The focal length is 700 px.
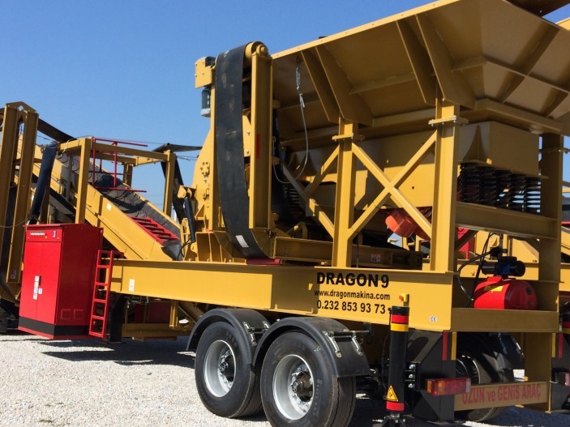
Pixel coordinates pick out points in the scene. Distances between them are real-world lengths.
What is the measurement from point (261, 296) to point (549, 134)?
3.49m

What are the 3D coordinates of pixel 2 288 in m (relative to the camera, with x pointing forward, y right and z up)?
(12.62, -5.09, -1.35)

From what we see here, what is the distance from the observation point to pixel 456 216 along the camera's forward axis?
20.4 ft

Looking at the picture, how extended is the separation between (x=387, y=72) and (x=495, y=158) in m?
1.30

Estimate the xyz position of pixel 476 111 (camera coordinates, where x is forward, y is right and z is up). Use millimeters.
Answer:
(6341, 1725, 921)

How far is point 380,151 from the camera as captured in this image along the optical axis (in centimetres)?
737

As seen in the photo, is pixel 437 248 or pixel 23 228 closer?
pixel 437 248

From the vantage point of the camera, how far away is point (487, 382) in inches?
271

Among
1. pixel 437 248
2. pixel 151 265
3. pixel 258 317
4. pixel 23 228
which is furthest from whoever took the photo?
pixel 23 228

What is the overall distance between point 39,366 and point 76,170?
186 inches

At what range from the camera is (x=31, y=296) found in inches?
438

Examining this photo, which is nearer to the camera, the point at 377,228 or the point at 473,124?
the point at 473,124

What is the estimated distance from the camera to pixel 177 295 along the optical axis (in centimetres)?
894

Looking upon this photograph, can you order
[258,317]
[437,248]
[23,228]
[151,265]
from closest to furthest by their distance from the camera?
[437,248] < [258,317] < [151,265] < [23,228]

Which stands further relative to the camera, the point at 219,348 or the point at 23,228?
the point at 23,228

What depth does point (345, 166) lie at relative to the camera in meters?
6.98

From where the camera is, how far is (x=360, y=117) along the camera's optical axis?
7.09 metres

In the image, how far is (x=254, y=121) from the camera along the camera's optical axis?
7.23 meters

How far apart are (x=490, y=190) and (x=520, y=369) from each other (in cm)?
174

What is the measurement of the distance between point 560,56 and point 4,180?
377 inches

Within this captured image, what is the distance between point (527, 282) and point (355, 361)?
2135 mm

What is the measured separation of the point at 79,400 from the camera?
7591mm

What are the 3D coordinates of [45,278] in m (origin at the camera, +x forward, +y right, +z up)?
(10.80, -3.69, -1.00)
